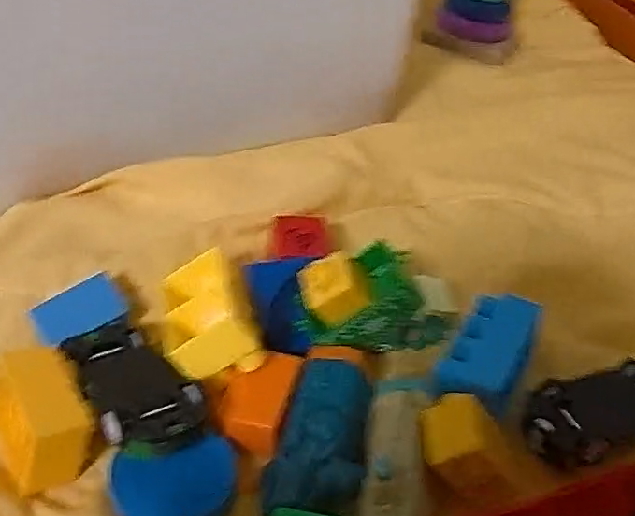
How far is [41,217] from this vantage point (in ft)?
0.943

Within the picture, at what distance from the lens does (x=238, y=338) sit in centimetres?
20.4

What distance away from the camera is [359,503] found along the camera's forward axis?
0.575ft

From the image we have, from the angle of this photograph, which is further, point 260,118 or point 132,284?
point 260,118

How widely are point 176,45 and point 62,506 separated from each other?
0.184 metres

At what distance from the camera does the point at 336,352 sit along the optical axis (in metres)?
0.217

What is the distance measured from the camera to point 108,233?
279 mm

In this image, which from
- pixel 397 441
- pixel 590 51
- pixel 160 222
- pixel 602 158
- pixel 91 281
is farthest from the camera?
pixel 590 51

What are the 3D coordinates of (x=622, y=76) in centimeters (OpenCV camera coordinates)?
(19.5, -13.1, 42.4)

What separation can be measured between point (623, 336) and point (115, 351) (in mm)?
184

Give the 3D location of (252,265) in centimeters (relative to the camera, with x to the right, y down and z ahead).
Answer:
(-2.2, 0.2, 24.6)

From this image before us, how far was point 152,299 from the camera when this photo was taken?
0.247 m

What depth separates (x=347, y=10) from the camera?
0.975 feet

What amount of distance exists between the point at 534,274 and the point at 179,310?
141 millimetres

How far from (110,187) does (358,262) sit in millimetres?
133

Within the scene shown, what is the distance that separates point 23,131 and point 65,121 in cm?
1.8

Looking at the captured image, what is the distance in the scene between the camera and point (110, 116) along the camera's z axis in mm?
288

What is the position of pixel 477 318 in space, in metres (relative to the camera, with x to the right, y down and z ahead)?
(0.052, 0.019, 0.225)

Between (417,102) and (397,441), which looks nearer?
(397,441)

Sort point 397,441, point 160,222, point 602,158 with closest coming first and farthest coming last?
1. point 397,441
2. point 160,222
3. point 602,158

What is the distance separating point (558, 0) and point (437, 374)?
398 millimetres

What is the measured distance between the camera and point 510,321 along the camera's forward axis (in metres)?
0.224

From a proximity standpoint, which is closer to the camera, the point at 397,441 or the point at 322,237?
the point at 397,441
